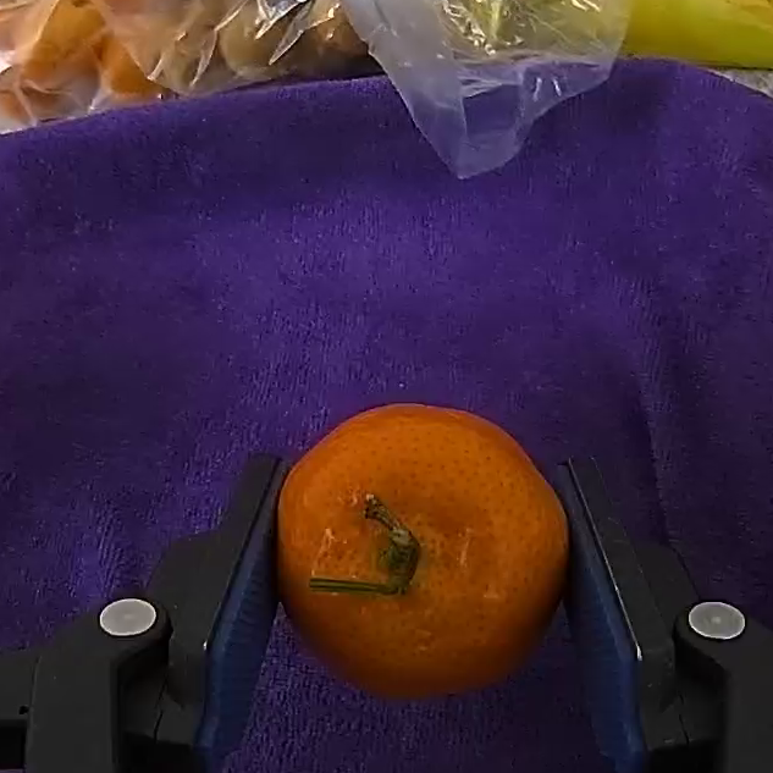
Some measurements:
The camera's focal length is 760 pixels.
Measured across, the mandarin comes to 4 centimetres.
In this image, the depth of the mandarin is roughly 9 centimetres.
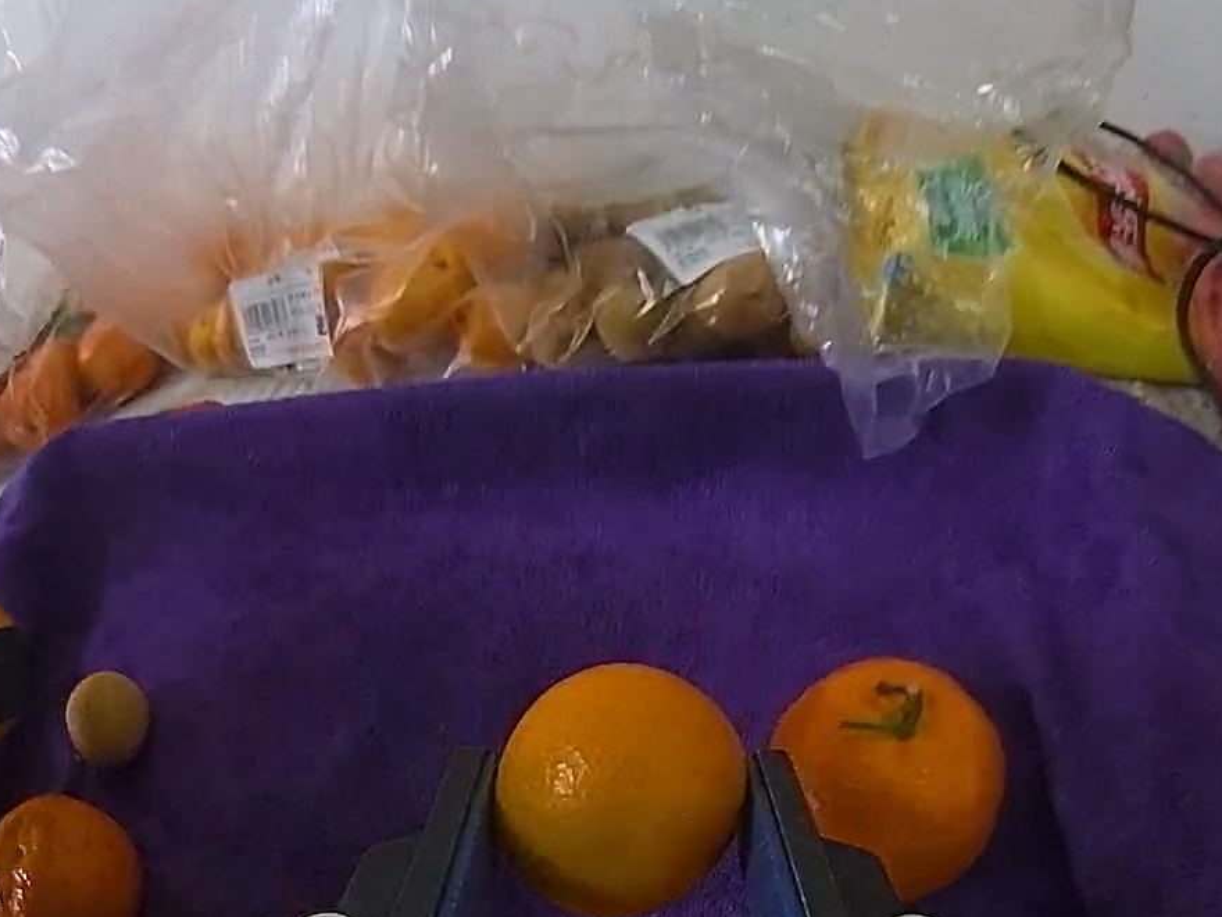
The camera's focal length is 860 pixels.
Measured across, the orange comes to 3 centimetres.
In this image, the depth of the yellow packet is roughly 22 centimetres.
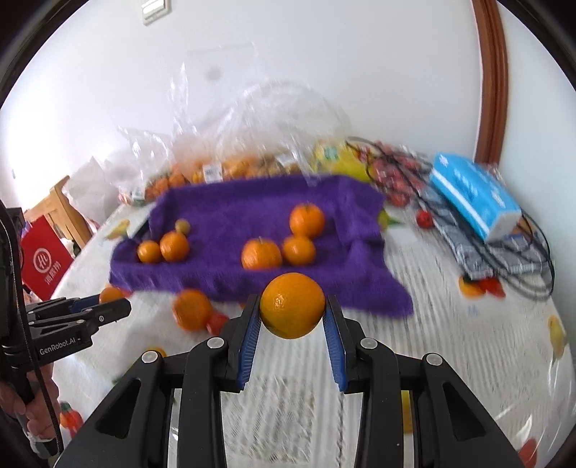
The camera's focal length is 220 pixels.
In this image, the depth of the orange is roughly 10 centimetres.
